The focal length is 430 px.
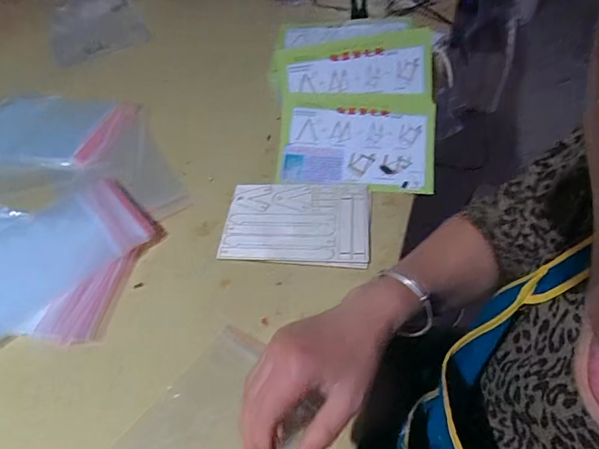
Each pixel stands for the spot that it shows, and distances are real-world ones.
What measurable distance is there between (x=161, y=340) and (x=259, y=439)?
18.9 centimetres

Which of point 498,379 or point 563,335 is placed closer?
point 563,335

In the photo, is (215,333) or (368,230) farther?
(368,230)

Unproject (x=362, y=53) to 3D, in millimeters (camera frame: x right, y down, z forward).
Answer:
(88, -240, 605)

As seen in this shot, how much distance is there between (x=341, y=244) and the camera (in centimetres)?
51.5

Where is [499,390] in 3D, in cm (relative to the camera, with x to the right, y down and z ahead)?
(14.8, 12.3, 31.9)

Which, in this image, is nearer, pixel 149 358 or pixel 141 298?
pixel 149 358

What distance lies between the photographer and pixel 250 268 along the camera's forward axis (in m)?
0.509

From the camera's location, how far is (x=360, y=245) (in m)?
0.510

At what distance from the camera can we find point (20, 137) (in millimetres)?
845

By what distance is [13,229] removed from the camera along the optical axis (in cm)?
57.0

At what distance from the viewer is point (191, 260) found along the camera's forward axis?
0.529 meters

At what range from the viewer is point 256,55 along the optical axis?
119.8cm

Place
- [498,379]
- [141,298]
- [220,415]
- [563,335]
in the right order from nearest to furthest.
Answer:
[563,335], [498,379], [220,415], [141,298]

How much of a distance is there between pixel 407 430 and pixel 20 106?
0.820 metres

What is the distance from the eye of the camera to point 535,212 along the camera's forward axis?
34.6 centimetres

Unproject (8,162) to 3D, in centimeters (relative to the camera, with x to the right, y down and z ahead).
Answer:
(-45.1, -9.7, 66.9)

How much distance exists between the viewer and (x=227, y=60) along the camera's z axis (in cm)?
120.9

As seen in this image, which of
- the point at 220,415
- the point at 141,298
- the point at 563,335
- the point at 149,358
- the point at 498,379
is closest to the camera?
the point at 563,335

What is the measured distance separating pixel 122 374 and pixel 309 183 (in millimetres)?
324

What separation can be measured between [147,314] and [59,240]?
176mm

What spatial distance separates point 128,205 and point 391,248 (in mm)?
347

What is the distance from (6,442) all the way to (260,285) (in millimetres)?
282
